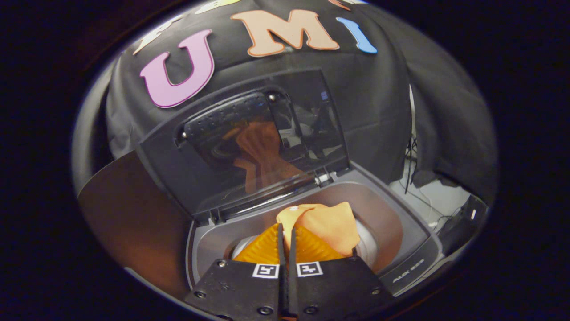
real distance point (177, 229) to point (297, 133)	40.4 cm.
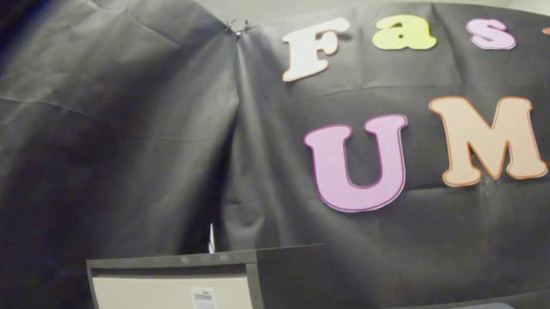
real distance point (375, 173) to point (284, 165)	26.7 cm.
